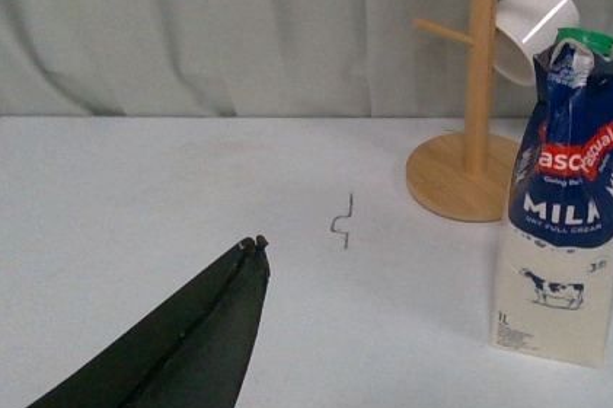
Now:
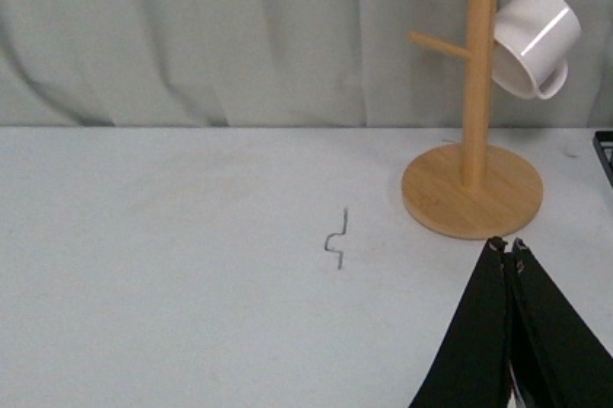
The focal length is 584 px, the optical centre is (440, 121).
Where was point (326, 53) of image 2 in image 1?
[333, 43]
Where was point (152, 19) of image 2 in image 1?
[164, 10]
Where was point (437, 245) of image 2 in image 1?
[440, 227]
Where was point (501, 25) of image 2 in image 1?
[503, 13]
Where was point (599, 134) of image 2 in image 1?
hidden
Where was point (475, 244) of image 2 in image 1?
[476, 226]
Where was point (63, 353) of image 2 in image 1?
[80, 325]
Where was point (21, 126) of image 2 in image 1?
[35, 115]
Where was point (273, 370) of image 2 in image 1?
[282, 342]
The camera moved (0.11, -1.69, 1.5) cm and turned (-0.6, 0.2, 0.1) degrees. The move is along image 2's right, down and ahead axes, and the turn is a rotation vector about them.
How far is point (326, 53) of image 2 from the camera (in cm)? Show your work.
Match in image 1: (333, 43)
Lens distortion: small
Without the rotation = (333, 43) rotated by (0.6, -0.2, -0.1) degrees = (331, 37)
Disparity in y = 37 − 53 = -16 px
Pixels from centre = 37 − 121 = -84 px
Depth = (focal length × move down − pixels from centre × move ahead) / disparity = (584 × (-1.69) − (-84) × 1.5) / (-16) = (-986.96 − (-126)) / (-16) = -860.96 / (-16) = 53.8 cm
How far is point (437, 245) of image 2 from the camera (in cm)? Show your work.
Match in image 1: (440, 227)
Lens distortion: small
Without the rotation = (440, 227) rotated by (0.6, -0.2, -0.1) degrees = (438, 221)
Disparity in y = 221 − 245 = -24 px
Pixels from centre = 221 − 121 = 100 px
Depth = (focal length × move down − pixels from centre × move ahead) / disparity = (584 × (-1.69) − 100 × 1.5) / (-24) = (-986.96 − 150) / (-24) = -1136.96 / (-24) = 47.4 cm
